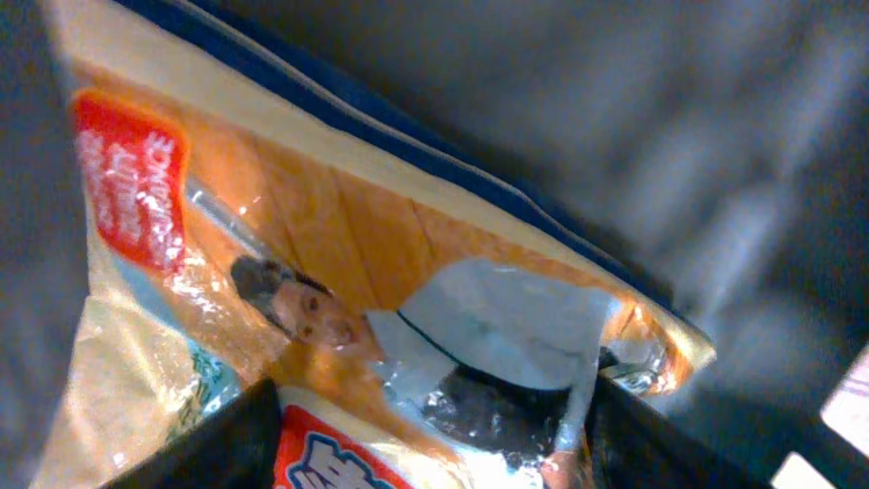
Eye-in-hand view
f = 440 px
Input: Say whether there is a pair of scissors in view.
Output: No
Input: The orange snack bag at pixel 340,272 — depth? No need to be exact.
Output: About 8 cm
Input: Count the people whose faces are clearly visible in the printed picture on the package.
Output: One
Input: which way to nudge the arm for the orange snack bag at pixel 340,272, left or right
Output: Left
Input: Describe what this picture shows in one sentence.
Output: A shiny plastic package with a red label and a printed picture of a dark-haired person in a light top lies against a dark, glossy surface, with two dark, blurry gripper tips at the bottom edge.
